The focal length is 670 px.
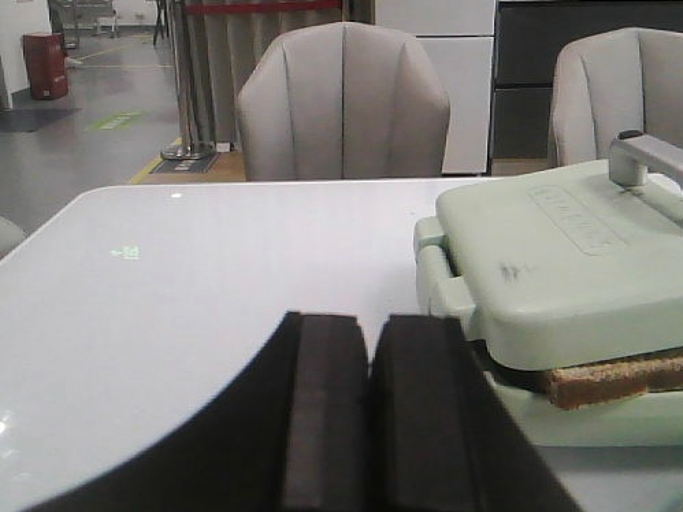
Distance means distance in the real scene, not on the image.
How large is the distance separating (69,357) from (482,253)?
1.062ft

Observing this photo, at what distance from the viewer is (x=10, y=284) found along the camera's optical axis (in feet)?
2.170

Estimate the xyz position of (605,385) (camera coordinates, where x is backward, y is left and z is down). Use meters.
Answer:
(-0.346, -0.136, 0.066)

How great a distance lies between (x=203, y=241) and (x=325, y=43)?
977 millimetres

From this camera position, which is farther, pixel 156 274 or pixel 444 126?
pixel 444 126

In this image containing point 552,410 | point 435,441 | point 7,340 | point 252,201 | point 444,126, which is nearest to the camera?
point 435,441

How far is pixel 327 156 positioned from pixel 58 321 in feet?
3.695

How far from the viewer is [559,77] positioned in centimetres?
132.0

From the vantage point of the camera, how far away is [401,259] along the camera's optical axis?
26.95 inches

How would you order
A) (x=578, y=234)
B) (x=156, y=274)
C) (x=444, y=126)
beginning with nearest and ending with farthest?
(x=578, y=234) → (x=156, y=274) → (x=444, y=126)

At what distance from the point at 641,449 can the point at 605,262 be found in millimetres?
119

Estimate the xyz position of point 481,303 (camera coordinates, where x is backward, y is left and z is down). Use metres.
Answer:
(-0.380, -0.079, 0.027)

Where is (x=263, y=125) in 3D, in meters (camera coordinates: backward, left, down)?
(-1.549, 0.181, -0.303)

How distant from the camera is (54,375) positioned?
50.9 cm

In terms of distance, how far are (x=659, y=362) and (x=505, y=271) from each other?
94 millimetres

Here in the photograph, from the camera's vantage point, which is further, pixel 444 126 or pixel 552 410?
pixel 444 126

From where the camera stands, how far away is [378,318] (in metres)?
0.571

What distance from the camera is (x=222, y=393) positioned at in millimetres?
90

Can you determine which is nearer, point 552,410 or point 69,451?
point 552,410

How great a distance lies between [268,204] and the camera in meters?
0.858

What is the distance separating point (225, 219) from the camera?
2.675 ft

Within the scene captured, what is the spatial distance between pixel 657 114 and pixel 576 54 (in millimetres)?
214

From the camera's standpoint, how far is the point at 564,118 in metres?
1.277
